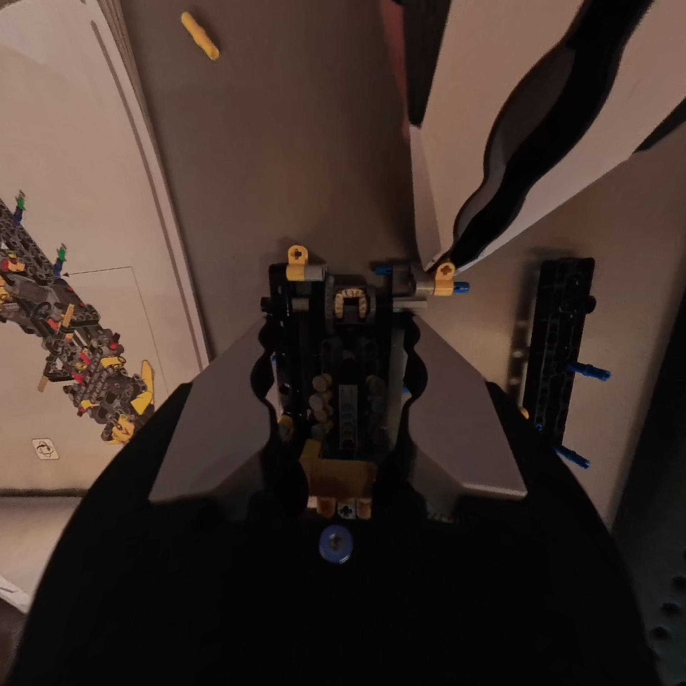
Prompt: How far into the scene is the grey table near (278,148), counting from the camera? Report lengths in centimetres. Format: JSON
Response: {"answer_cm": 13.5}

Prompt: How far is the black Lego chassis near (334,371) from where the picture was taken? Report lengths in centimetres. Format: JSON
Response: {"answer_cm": 13.3}

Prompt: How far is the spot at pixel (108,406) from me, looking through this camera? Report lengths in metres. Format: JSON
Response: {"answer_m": 0.182}

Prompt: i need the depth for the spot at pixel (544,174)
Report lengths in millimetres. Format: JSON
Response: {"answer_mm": 84}

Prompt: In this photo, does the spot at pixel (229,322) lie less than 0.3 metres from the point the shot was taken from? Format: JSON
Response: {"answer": true}

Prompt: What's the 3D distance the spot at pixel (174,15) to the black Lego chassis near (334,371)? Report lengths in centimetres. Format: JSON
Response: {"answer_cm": 16.7}

